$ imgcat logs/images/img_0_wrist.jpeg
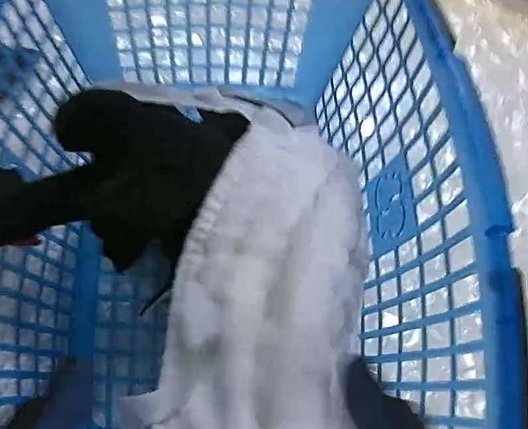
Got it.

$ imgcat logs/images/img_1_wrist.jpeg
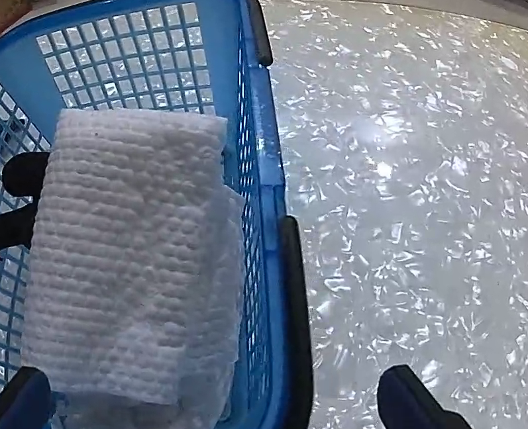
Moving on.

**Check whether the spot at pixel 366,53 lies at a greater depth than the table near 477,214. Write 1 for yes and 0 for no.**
1

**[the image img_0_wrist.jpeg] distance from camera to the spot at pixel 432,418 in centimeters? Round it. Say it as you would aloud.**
Eleven centimetres

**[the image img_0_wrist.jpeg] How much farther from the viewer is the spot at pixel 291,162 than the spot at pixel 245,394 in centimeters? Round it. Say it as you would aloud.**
Five centimetres

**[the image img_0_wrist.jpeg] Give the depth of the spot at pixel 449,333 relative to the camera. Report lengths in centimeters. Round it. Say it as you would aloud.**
Twelve centimetres

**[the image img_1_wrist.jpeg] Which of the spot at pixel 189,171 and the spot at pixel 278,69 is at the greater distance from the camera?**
The spot at pixel 278,69

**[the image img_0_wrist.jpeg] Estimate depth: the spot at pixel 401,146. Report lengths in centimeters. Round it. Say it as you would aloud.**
Sixteen centimetres

